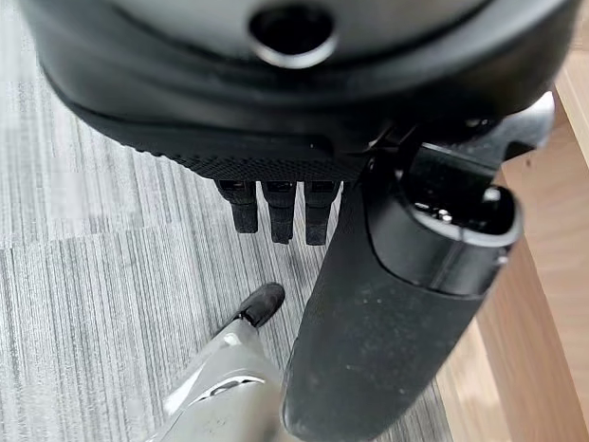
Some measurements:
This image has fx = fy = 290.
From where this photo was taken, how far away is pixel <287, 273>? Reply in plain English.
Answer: Looks like 66.1 cm.
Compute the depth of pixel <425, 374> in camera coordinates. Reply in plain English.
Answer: Roughly 6.2 cm from the viewpoint.
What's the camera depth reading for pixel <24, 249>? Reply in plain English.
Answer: Looks like 58.1 cm.
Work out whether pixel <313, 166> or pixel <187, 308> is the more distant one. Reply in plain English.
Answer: Pixel <187, 308> is more distant.
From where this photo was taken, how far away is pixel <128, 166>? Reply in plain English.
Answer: The camera is 65.7 cm from pixel <128, 166>.
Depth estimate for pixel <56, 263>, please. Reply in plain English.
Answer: That's 58.5 cm.
